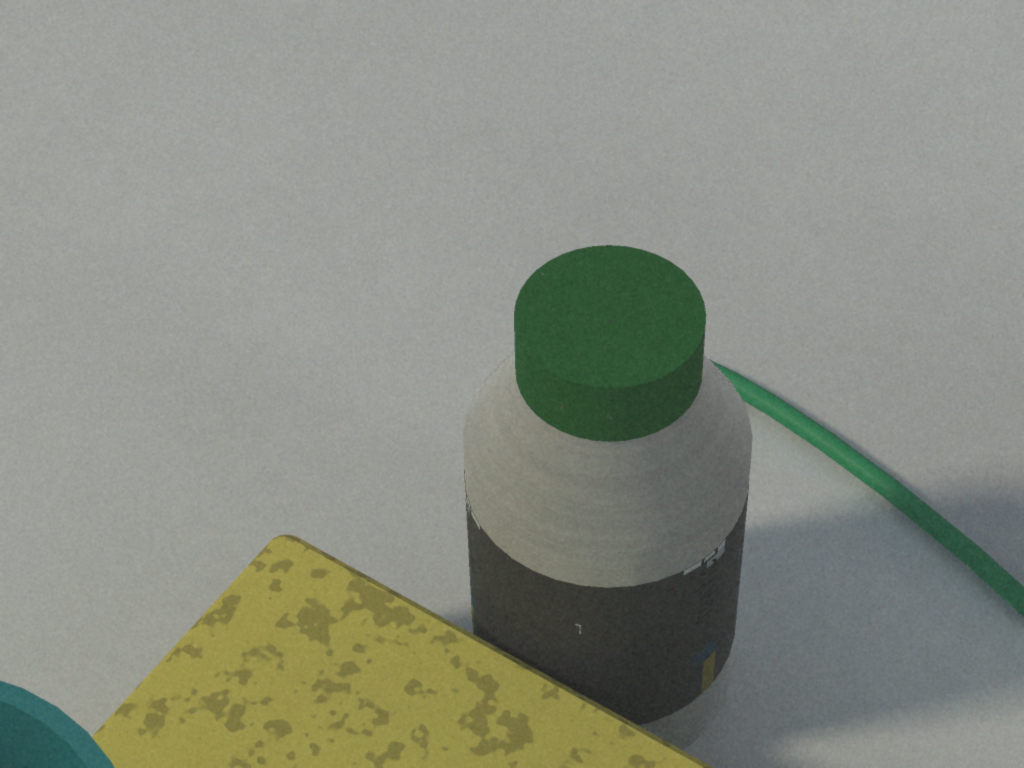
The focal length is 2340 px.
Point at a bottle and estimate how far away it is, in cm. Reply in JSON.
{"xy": [611, 491], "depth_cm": 36.8}
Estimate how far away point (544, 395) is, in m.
0.363
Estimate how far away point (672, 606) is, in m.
0.387
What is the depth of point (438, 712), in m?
0.389
